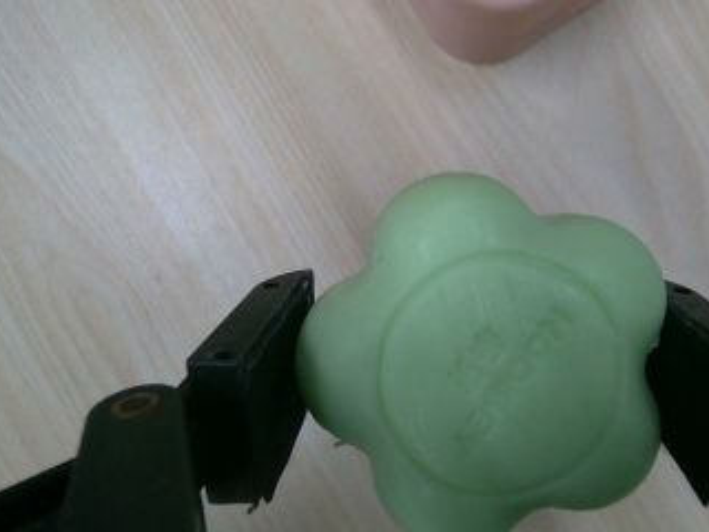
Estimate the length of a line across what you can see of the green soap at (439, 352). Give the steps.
True span ≈ 5.6 cm
Edges: (300, 348), (643, 359)
Apparent span = √((643 - 300)² + (359 - 348)²) = 343 px
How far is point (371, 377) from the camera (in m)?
0.072
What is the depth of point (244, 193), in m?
0.155
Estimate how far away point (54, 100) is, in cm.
15.2
